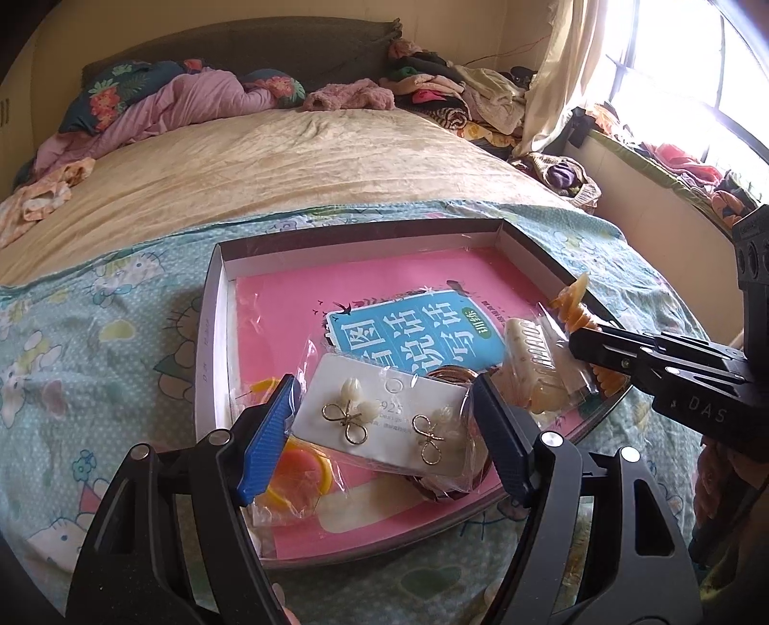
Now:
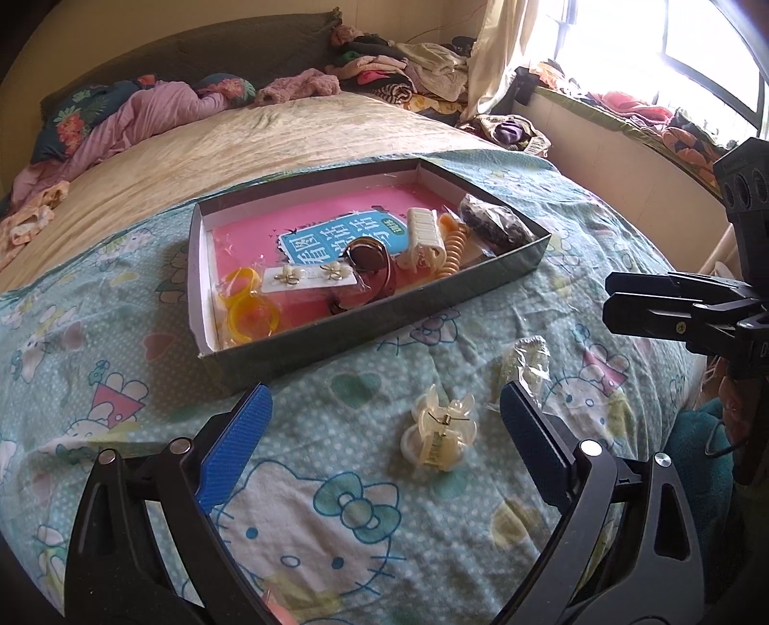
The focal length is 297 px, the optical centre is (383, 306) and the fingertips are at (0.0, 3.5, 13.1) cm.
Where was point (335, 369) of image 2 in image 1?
[410, 564]
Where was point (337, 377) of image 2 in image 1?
[410, 573]
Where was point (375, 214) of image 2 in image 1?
[453, 298]
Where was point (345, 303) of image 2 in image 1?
[431, 480]
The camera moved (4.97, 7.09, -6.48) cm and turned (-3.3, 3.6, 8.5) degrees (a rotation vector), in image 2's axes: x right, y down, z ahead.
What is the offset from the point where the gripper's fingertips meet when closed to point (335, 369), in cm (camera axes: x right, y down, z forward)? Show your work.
In image 1: (410, 564)
Lens distortion: too large to triangulate
Depth ≈ 16.8 cm
Right of the camera = (x - centre x) · depth / focal length = (335 - 383) · 16.8 / 297 = -2.7 cm
Down from the camera = (y - centre y) · depth / focal length = (369 - 306) · 16.8 / 297 = 3.6 cm
From the fingertips = (right, down, depth) - fingertips = (-2.7, 3.6, 16.8) - (0.0, 3.5, 13.1) = (-2.7, 0.1, 3.7) cm
If I closed now, would that point be between the fingertips? no
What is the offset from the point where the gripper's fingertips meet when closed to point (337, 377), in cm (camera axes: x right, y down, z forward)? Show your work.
In image 1: (410, 573)
Lens distortion: too large to triangulate
Depth ≈ 16.5 cm
Right of the camera ≈ -2.7 cm
Down from the camera ≈ 4.1 cm
From the fingertips = (right, down, depth) - fingertips = (-2.7, 4.1, 16.5) - (0.0, 3.5, 13.1) = (-2.7, 0.6, 3.4) cm
If I closed now, would that point be between the fingertips? no
